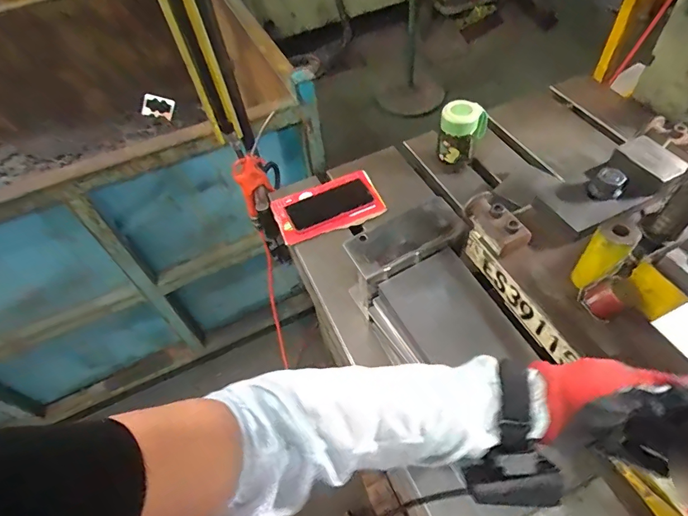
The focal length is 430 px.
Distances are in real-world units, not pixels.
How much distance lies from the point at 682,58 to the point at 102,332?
1.699m

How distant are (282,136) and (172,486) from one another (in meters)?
1.054

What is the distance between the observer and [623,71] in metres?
1.099

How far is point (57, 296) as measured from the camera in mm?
1188

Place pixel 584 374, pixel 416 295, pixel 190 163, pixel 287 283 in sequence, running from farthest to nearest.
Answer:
pixel 287 283
pixel 190 163
pixel 416 295
pixel 584 374

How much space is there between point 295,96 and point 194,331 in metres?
0.970

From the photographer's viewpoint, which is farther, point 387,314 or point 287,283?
point 287,283

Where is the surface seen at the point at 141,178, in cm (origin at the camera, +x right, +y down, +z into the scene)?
(-48.7, -19.0, 103.2)

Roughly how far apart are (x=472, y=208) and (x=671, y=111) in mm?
606

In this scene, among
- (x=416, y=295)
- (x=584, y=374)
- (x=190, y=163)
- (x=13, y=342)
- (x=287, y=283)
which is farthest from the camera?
(x=287, y=283)

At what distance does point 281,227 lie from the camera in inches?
31.49

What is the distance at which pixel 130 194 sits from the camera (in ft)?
3.445

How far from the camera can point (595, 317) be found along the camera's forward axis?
499 millimetres

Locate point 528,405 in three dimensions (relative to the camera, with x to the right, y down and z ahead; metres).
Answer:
(0.142, 0.113, 0.331)

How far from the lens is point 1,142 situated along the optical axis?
5.434ft

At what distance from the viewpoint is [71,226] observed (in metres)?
1.029

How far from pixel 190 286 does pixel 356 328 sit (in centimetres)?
75.3

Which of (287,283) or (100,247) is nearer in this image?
(100,247)

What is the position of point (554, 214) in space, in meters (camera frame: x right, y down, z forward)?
(0.292, -0.061, 0.594)

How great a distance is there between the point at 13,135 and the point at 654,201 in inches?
81.62

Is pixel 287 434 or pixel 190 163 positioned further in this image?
pixel 190 163

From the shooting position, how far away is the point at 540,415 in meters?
0.328

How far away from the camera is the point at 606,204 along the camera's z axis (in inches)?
23.05
